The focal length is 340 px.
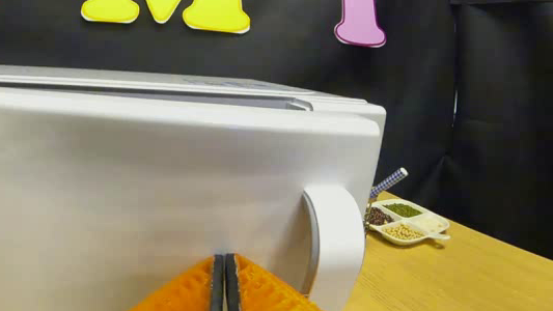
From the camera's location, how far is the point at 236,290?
118 millimetres

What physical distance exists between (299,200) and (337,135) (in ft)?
0.132

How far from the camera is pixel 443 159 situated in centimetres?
101.9

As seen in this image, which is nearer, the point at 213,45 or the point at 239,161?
the point at 239,161

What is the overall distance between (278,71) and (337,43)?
0.180m

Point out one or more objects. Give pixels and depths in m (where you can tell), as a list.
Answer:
- white microwave (92, 200): 0.125 m
- white handle (336, 242)
- wooden table (507, 293)

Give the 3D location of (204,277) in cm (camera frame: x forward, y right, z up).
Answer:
(13.0, -2.8, -6.0)

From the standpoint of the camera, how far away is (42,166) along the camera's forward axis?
0.113 meters

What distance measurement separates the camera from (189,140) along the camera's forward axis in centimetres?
13.3

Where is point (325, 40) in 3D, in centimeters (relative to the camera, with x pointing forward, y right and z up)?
(72.0, 11.9, 29.6)

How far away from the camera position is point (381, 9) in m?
0.779

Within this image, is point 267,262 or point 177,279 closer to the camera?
point 177,279

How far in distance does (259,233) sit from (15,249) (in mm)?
121

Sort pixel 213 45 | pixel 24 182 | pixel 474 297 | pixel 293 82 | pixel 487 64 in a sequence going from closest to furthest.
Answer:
pixel 24 182 → pixel 474 297 → pixel 213 45 → pixel 293 82 → pixel 487 64

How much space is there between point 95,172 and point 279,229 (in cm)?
9.1

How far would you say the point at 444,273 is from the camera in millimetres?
395

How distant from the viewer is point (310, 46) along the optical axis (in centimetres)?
70.6

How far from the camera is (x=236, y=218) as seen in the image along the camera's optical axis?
0.151 m
